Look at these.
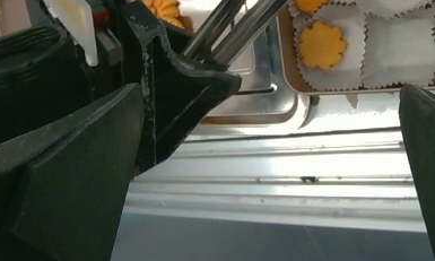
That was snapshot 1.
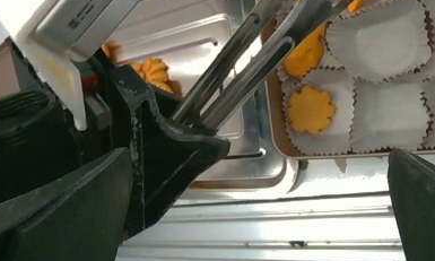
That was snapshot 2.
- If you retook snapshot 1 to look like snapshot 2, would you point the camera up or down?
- Up
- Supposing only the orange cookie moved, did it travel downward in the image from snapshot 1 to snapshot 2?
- Yes
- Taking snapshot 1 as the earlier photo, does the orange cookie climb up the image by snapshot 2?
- No
